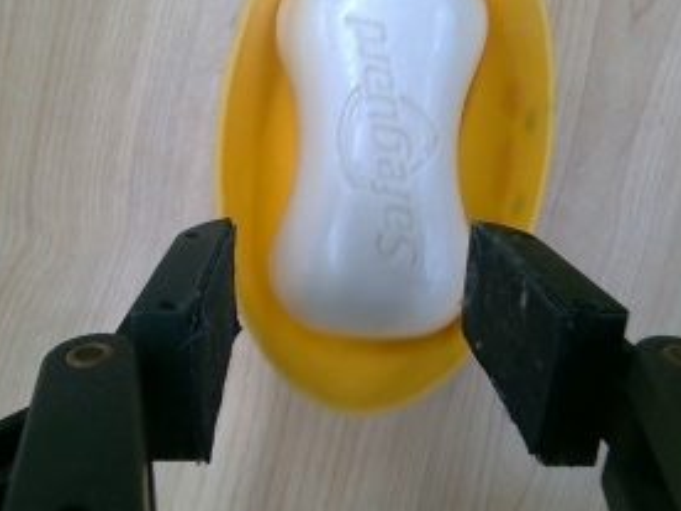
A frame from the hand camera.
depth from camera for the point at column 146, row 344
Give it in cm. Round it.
I'd estimate 7 centimetres.
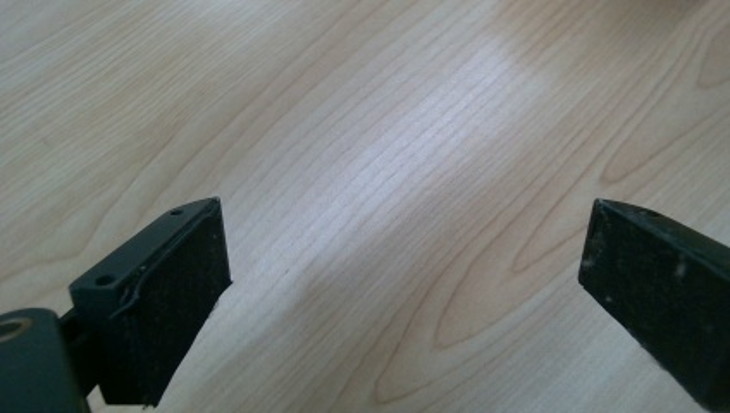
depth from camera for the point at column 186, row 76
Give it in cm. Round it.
I'd estimate 16 centimetres.
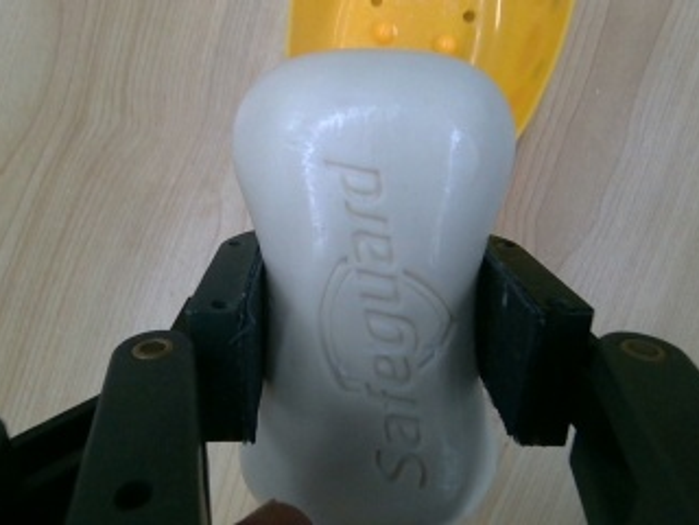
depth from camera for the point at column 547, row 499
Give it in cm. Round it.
I'd estimate 19 centimetres.
